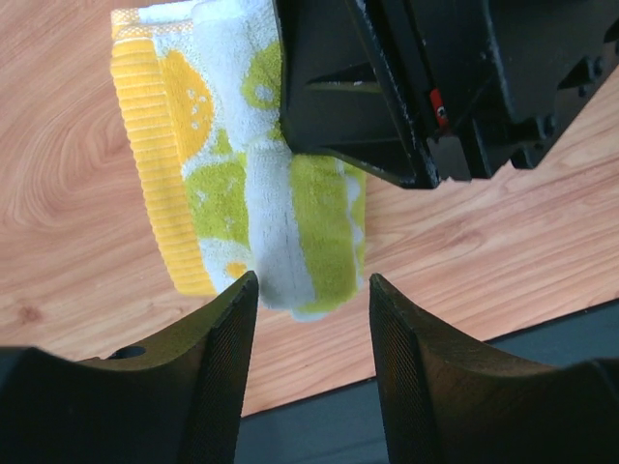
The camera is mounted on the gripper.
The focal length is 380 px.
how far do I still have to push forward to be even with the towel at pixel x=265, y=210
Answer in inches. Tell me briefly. 0.9 in.
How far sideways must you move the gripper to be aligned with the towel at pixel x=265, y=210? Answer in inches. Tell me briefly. It comes to 0.7 in left.
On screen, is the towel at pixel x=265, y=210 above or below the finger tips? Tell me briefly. The towel at pixel x=265, y=210 appears above the finger tips in the photo.
